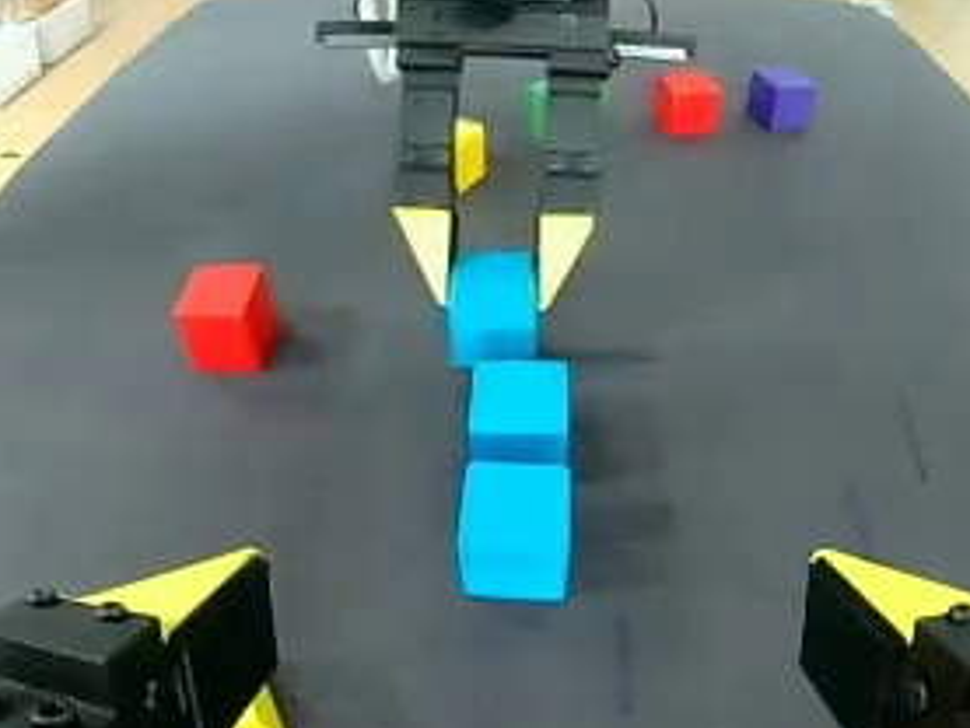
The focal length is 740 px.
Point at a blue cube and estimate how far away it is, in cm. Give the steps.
Location: (516, 519)
Edge pixels: (459, 528), (567, 535)
Span in the image = sqrt((567 - 459)**2 + (535 - 528)**2) = 108 px
Physical span ~ 2.9 cm
Distance from the camera = focal length * physical span / span in the image = 740 * 2.9 / 108 = 19.9 cm
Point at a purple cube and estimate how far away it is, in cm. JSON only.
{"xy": [779, 103], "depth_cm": 42.1}
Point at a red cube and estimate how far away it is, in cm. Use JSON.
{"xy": [229, 309], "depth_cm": 25.4}
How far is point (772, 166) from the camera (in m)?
0.400
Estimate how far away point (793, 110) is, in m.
0.427
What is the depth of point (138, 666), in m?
0.061
